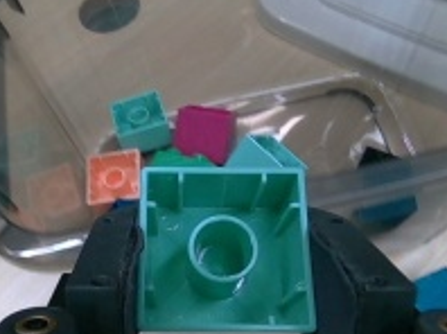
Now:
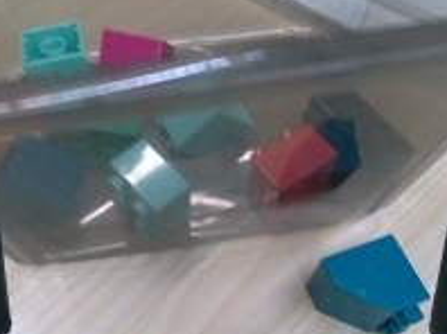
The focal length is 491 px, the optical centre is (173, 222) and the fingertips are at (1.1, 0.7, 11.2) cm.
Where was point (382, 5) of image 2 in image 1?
[428, 48]
